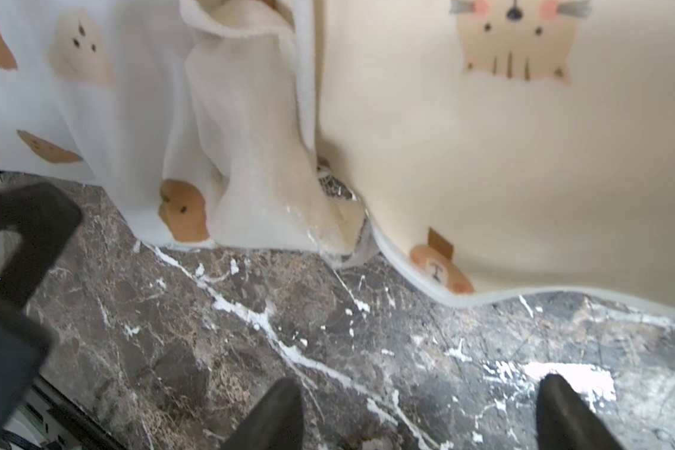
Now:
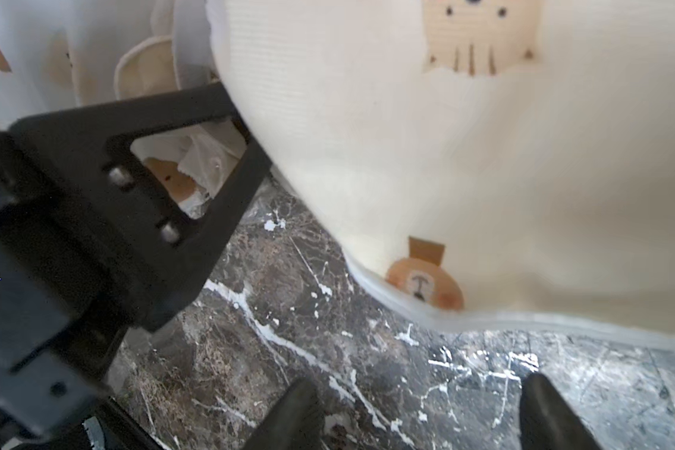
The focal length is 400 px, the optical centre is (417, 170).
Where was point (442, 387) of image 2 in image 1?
[500, 404]
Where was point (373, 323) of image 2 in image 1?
[418, 339]
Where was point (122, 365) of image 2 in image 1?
[120, 397]
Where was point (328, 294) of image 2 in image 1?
[365, 310]
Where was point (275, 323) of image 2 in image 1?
[302, 343]
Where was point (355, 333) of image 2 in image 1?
[397, 351]
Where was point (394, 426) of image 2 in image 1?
[444, 449]
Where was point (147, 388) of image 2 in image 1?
[149, 420]
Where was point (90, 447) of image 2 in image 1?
out of view
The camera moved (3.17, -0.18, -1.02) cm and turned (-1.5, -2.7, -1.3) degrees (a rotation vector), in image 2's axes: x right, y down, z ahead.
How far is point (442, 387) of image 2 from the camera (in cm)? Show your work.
In image 1: (500, 404)
Lens distortion: small, but non-square pixels can throw off triangulation
Depth ≈ 19.0 cm
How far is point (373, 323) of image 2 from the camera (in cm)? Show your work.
In image 1: (418, 339)
Lens distortion: small, but non-square pixels can throw off triangulation
Depth ≈ 21.1 cm
